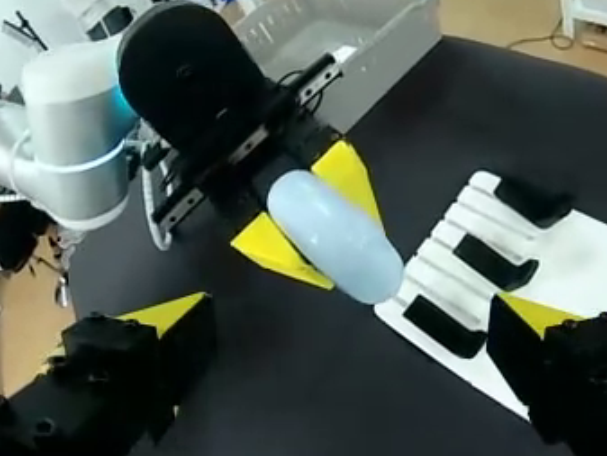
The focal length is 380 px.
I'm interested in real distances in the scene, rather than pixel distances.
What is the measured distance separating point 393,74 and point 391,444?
0.403m

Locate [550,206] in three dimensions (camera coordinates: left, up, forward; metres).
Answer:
(-0.178, 0.010, 0.236)

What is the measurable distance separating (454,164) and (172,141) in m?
0.260

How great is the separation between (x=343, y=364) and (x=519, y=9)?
1.972 meters

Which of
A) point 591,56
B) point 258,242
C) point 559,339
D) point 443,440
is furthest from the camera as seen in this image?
point 591,56

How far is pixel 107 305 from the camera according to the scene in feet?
1.599

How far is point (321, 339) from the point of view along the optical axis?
31.8cm

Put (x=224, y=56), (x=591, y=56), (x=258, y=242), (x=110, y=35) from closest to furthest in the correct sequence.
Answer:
(x=258, y=242)
(x=224, y=56)
(x=591, y=56)
(x=110, y=35)

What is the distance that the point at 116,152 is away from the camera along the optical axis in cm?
32.0

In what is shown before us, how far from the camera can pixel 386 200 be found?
0.360 m

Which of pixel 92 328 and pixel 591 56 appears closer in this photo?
pixel 92 328

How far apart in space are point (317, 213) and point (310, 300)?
23.4 cm

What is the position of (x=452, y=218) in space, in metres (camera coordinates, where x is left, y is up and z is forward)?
(-0.125, 0.006, 0.305)

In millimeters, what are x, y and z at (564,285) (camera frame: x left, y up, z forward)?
(-186, -50, 229)

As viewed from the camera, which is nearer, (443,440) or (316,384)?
(443,440)

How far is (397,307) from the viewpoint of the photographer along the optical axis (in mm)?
293

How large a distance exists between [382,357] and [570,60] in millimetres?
1565

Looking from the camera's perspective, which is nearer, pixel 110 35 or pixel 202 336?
pixel 202 336

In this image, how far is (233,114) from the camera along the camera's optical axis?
0.647ft

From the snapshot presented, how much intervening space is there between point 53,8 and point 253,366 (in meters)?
3.739

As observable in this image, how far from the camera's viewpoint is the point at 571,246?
0.239 meters

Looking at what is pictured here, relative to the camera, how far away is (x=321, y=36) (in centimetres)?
60.5

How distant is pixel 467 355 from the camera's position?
0.750 feet
